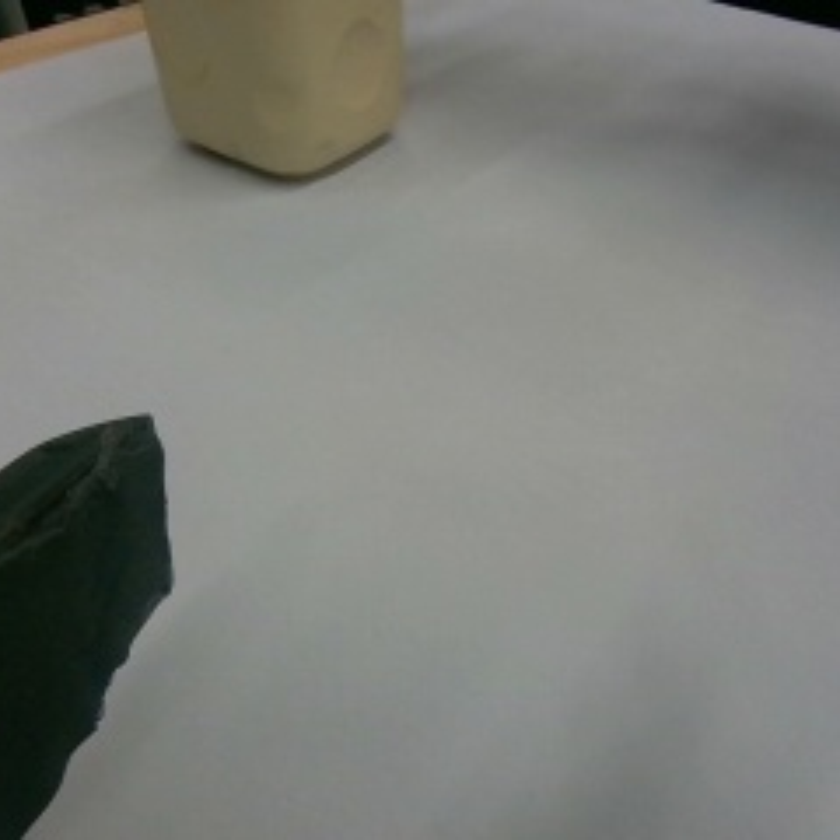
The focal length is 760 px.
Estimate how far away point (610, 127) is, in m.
0.38
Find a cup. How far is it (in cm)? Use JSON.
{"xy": [285, 82], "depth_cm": 28.1}
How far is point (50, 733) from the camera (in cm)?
7.0
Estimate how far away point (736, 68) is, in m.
0.45
